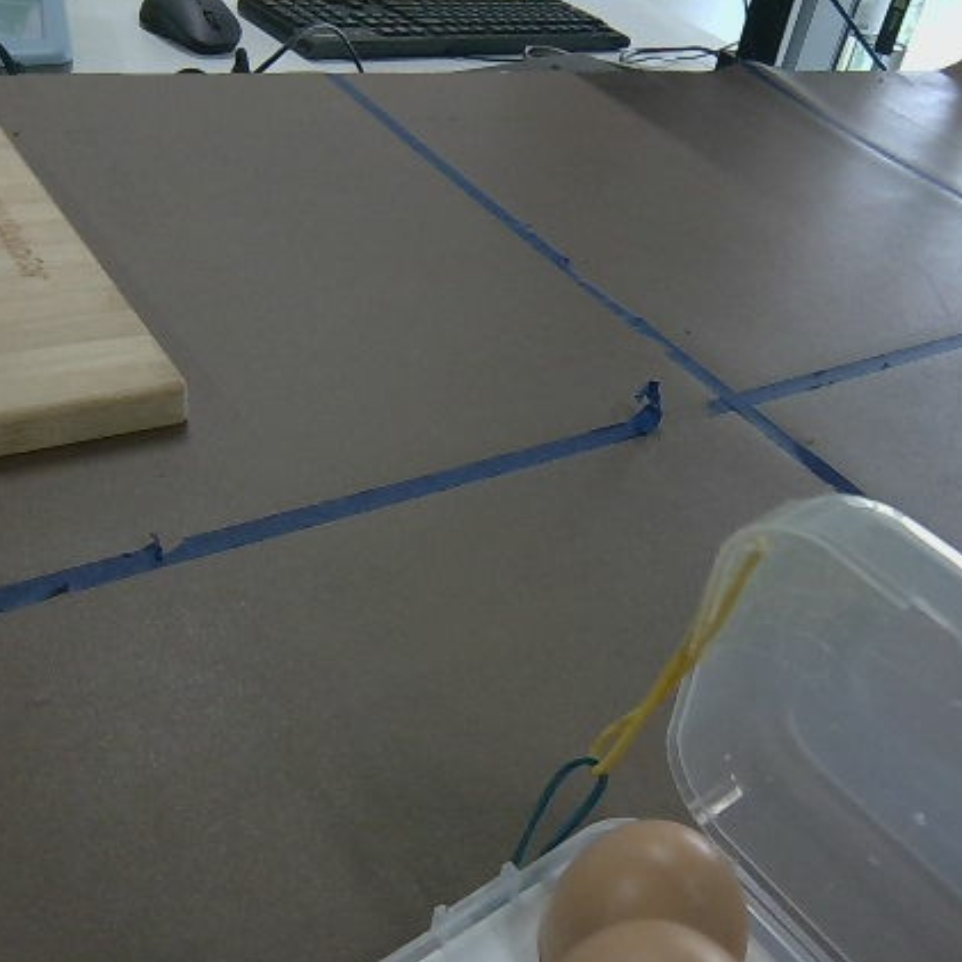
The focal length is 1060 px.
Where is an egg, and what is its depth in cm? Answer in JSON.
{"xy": [656, 869], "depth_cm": 21.6}
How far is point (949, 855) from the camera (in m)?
0.22
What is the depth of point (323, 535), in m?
0.36
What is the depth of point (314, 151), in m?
0.60
